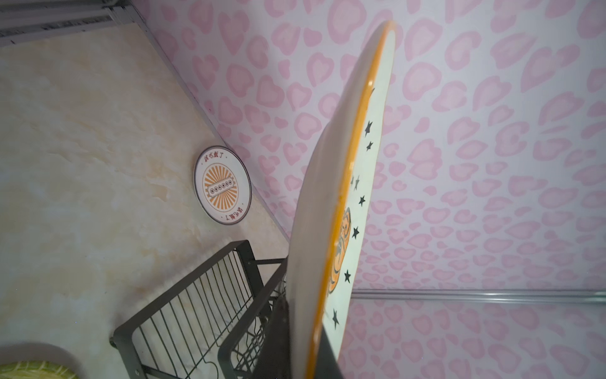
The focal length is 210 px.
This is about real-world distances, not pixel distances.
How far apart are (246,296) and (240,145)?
1.332 ft

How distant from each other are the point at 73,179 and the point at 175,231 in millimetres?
179

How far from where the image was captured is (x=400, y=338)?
85.0 cm

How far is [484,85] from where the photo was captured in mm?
448

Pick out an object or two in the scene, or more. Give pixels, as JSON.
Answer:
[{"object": "black wire dish rack", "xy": [203, 305]}]

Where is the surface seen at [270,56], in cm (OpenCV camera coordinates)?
(-7.4, -27.8, 47.2)

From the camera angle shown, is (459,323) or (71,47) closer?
(71,47)

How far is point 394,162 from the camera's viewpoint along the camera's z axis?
58.7cm

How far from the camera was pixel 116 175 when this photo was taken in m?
0.36

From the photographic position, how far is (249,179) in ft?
2.12

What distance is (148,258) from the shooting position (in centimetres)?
37.9

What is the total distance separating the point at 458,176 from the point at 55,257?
82.1cm

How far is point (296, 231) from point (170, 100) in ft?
1.75

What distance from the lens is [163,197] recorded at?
1.396 feet

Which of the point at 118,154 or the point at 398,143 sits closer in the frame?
the point at 118,154

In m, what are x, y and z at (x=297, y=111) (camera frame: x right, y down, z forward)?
(-0.016, -0.185, 0.541)

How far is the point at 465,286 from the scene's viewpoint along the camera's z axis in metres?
0.85

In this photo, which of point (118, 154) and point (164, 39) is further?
point (164, 39)
